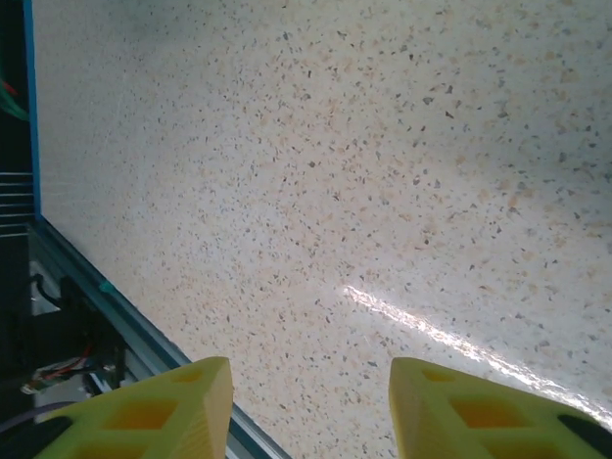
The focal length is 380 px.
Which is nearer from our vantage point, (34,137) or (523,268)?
(523,268)

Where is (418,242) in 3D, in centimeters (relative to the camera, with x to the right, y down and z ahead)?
(5.1, 0.6, 17.3)

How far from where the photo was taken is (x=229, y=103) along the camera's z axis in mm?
255

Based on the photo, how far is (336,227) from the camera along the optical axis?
0.204m

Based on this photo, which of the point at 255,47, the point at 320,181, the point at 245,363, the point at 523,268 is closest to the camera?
the point at 523,268

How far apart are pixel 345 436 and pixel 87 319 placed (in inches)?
15.20

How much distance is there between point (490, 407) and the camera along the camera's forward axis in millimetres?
71

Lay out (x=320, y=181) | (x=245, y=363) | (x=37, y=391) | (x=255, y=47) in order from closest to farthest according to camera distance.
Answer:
1. (x=320, y=181)
2. (x=255, y=47)
3. (x=245, y=363)
4. (x=37, y=391)

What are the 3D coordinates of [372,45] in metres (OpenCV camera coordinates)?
(0.031, -0.086, 0.179)

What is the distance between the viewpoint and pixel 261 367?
259 mm

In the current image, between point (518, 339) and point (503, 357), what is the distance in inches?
0.41

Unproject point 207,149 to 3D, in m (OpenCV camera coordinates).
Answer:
(-0.072, -0.058, 0.278)

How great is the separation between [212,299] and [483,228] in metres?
0.207

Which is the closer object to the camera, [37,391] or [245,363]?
[245,363]

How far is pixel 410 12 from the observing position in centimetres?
16.5

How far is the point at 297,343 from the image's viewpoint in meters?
0.234

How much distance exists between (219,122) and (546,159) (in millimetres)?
200

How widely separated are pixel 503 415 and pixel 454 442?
0.019 meters

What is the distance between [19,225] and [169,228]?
0.520m

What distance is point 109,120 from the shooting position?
15.38 inches

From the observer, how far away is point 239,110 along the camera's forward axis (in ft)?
0.815

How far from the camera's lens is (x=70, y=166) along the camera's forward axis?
1.608 ft

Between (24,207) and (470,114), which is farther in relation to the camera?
(24,207)
